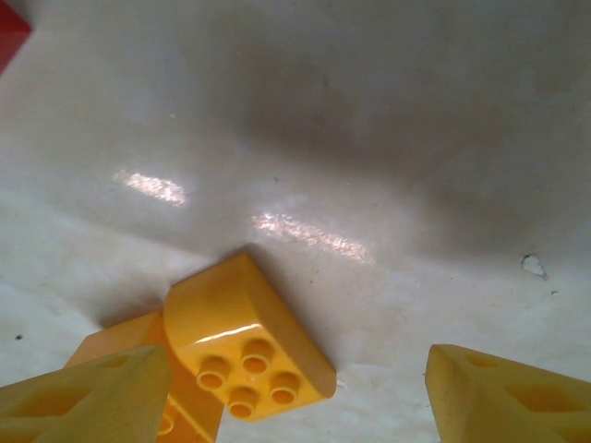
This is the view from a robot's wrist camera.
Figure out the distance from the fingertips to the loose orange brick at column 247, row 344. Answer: 0.021m
